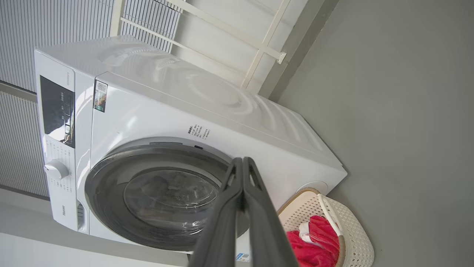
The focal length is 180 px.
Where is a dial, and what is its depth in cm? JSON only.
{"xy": [56, 170], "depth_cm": 44.7}
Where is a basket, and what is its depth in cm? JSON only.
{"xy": [305, 206], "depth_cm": 56.3}
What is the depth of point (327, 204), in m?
0.435
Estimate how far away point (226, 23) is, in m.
1.053
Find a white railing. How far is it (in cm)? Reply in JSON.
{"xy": [259, 45], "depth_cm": 114.3}
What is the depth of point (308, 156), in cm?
50.0
